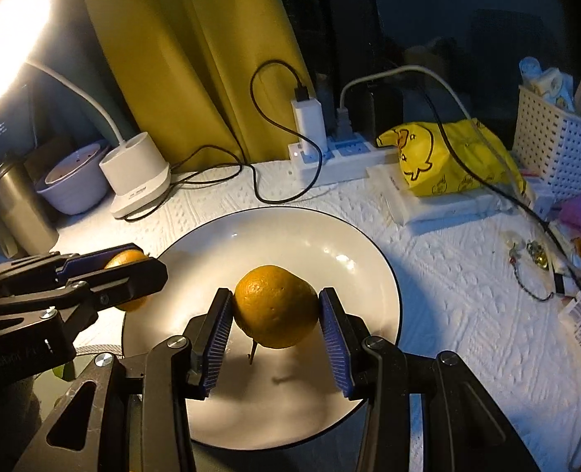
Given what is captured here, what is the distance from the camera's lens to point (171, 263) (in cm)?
18.5

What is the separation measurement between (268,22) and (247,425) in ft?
1.052

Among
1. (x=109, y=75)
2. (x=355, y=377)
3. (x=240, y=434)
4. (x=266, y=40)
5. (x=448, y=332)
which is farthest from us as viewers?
(x=109, y=75)

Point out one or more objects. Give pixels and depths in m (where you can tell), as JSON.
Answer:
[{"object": "white perforated basket", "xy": [552, 139]}, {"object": "yellow duck bag", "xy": [439, 163], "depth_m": 0.174}]

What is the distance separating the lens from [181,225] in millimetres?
261

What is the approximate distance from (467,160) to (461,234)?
2.48 inches

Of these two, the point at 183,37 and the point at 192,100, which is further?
the point at 192,100

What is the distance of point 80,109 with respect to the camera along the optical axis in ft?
1.007

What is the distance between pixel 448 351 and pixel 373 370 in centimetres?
2.8

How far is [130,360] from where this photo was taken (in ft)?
0.226

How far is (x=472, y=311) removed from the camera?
0.450 feet

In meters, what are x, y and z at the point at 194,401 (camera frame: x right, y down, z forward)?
(-0.054, 0.098, 0.119)

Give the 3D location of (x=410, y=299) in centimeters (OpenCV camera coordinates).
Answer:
(8.2, 4.4, 15.6)

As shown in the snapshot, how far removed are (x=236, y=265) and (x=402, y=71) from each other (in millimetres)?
210

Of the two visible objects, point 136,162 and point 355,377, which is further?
point 136,162

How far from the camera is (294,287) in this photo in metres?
0.111

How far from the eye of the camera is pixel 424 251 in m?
0.182

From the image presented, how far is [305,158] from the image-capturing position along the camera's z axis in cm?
26.8
